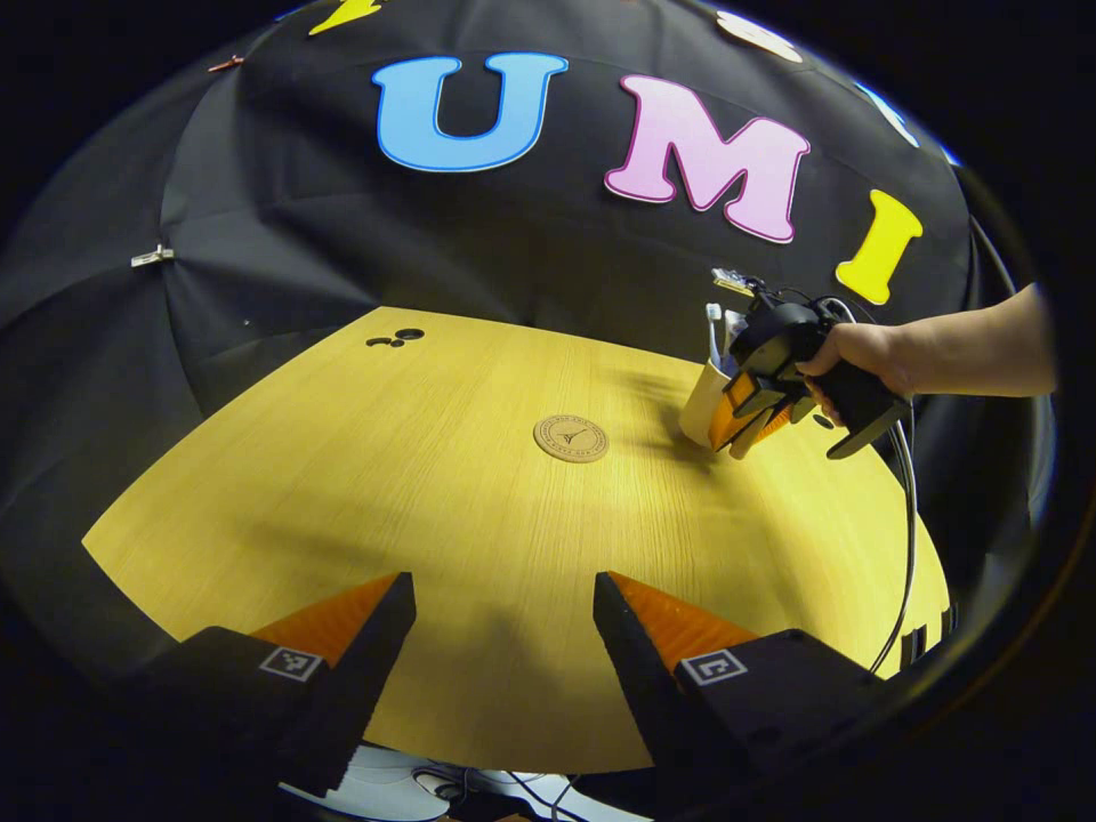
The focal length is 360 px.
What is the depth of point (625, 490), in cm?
36.6
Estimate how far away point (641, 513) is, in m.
0.34
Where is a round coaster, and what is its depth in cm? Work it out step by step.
Location: (569, 435)
Opposite edges: (534, 438), (606, 438)
Apparent span = 606 - 534 = 72 px
True span: about 9.1 cm
Depth = focal length * true span / apparent span = 360 * 9.1 / 72 = 45.5 cm
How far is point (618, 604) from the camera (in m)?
0.12
